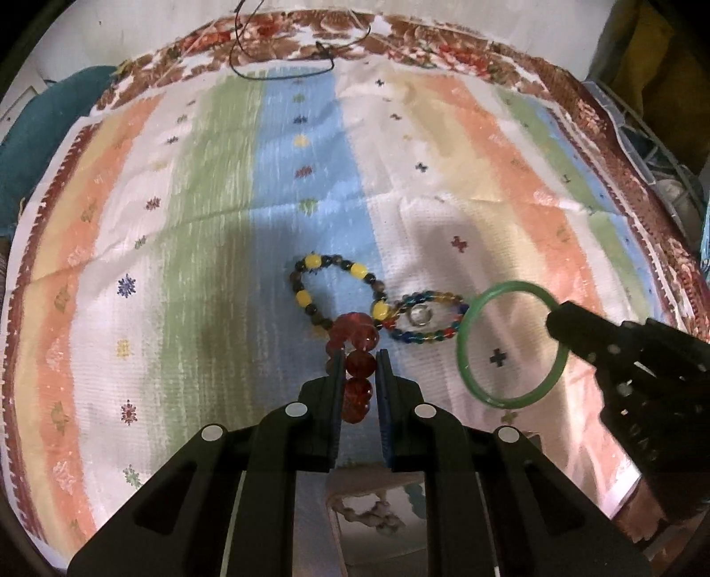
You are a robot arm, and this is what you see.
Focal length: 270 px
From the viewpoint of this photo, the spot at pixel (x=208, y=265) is 22 cm away.
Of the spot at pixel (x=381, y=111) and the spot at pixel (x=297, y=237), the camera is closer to the spot at pixel (x=297, y=237).
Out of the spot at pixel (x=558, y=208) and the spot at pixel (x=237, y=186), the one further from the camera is the spot at pixel (x=558, y=208).
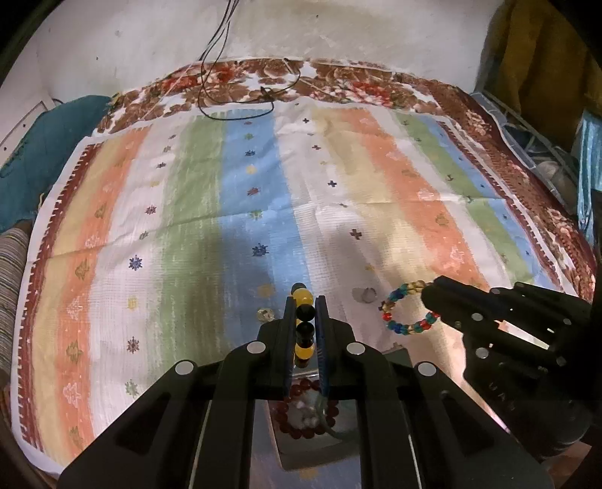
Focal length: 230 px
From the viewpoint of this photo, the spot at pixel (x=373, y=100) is 64 cm away.
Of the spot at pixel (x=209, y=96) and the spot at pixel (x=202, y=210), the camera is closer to the spot at pixel (x=202, y=210).
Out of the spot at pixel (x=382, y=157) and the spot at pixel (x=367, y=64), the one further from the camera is the spot at pixel (x=367, y=64).
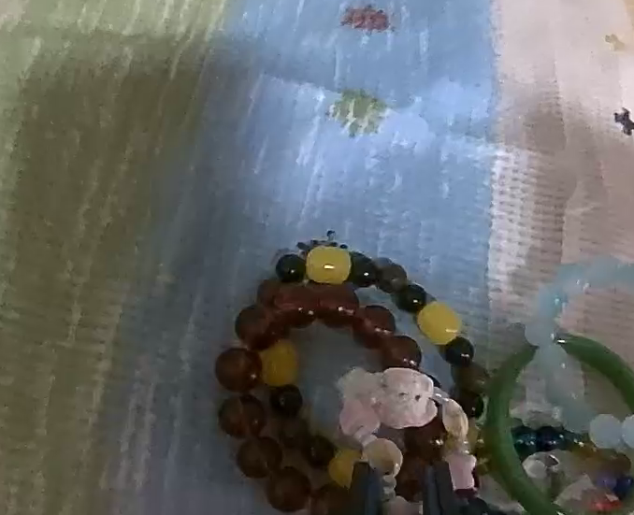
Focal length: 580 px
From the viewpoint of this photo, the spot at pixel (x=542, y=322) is 19 cm away.
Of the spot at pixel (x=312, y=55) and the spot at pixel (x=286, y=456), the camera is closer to the spot at pixel (x=286, y=456).
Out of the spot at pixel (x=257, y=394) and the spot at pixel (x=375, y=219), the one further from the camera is the spot at pixel (x=375, y=219).
